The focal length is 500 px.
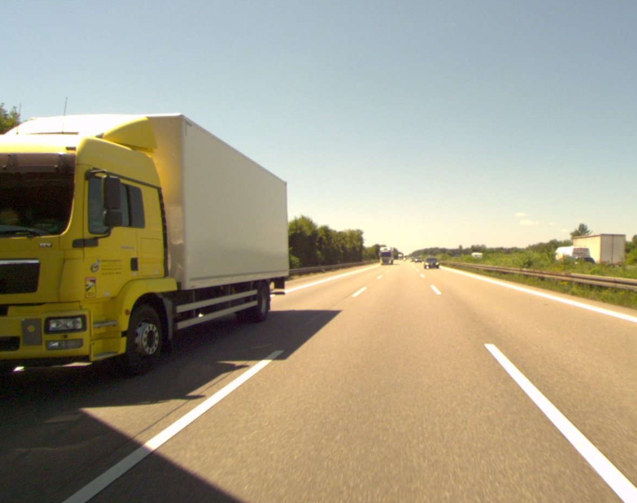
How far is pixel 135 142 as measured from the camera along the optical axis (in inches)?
317

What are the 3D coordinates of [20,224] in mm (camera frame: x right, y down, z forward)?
(-4110, -361, 7894)

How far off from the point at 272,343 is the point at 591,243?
48.5 meters

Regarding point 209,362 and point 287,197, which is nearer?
point 209,362

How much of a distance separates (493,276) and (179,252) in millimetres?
27351

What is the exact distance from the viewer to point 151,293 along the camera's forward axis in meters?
7.61

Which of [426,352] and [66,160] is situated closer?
[66,160]

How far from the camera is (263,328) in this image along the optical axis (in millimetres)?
12391

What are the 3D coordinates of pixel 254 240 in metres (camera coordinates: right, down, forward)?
(-1.42, -0.24, 12.27)

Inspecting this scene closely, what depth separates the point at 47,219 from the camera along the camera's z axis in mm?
7840

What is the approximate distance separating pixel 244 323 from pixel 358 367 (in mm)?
5887

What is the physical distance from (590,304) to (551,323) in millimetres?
4351

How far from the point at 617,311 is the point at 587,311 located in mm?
749

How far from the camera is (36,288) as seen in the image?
636cm

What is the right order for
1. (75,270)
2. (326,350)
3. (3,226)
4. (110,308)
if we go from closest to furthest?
(75,270) < (110,308) < (3,226) < (326,350)

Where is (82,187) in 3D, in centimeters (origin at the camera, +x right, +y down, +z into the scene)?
(-275, -76, 659)

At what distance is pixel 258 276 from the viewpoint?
491 inches

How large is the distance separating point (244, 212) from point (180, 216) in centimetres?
304

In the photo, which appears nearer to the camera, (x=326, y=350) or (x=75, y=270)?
(x=75, y=270)

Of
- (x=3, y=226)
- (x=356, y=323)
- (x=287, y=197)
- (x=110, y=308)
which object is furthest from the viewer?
(x=287, y=197)

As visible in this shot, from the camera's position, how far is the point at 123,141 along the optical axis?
7.90 metres

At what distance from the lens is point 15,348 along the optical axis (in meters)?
6.68

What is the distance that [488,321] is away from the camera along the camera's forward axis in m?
11.5
